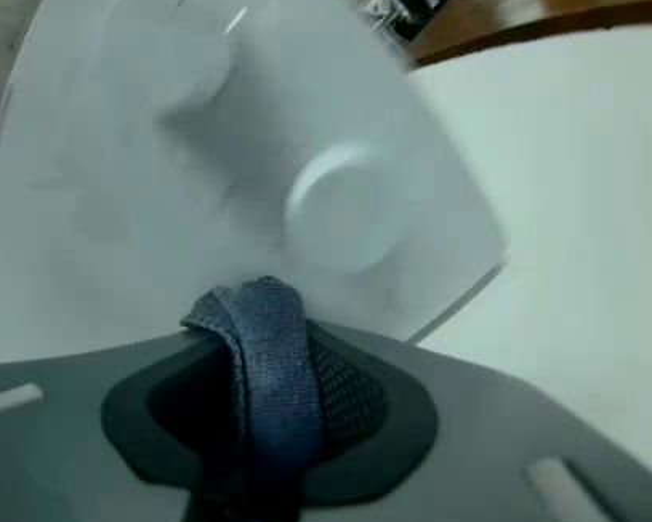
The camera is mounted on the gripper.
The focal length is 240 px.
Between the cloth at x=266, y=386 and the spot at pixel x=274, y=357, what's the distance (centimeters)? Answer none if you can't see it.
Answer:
1.2
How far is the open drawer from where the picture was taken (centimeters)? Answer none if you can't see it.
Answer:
none
